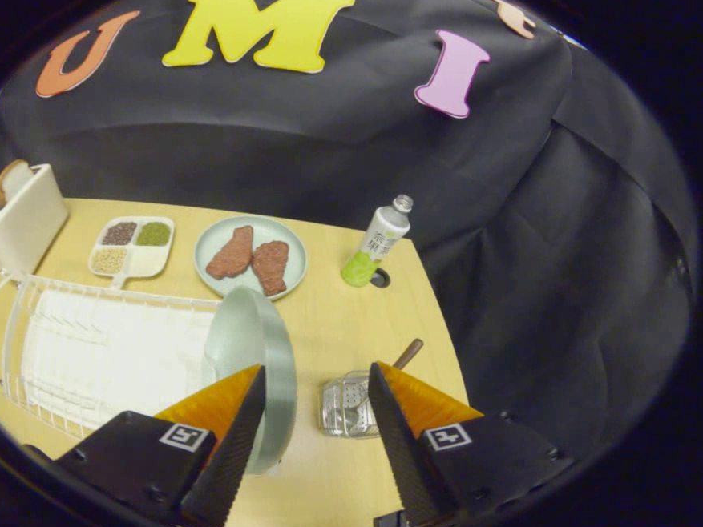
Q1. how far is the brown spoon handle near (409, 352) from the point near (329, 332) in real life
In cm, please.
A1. 17.3 centimetres.

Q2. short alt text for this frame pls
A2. Robot gripper at a plate by a dish rack

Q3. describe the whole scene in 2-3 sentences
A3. A two-fingered gripper with orange pads is at an upright pale plate beside a white wire dish rack on a light wood table. Also on the table are a plate with two brown meat-like pieces, a divided dish of small grains or beans, a bottle with a green bottom, and a small wire basket with a brown-handled utensil. Black fabric with colorful letters on it hangs behind.

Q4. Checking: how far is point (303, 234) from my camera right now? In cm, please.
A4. 55.2 centimetres.

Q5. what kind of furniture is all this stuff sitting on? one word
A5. Table

